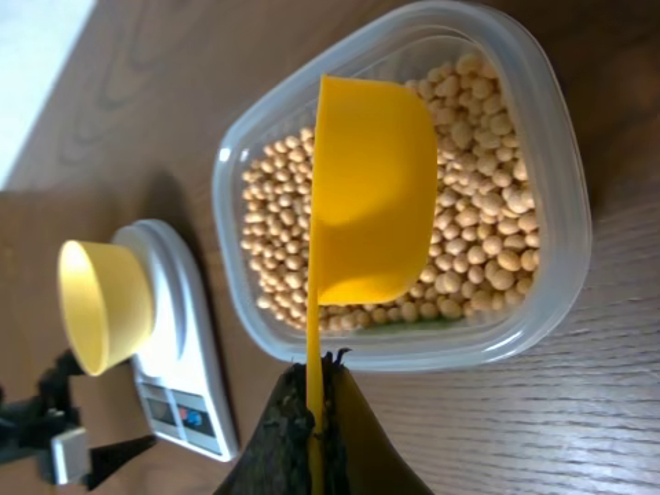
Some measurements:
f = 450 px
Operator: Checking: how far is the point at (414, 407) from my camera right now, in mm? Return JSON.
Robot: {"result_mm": 248}
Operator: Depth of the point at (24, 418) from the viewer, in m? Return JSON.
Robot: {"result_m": 0.398}
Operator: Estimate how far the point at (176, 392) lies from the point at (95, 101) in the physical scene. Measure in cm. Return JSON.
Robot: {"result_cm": 35.7}
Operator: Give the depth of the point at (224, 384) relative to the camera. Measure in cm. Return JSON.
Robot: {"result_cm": 38.3}
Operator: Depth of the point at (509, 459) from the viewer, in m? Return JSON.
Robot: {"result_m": 0.215}
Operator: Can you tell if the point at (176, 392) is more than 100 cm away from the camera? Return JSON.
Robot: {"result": false}
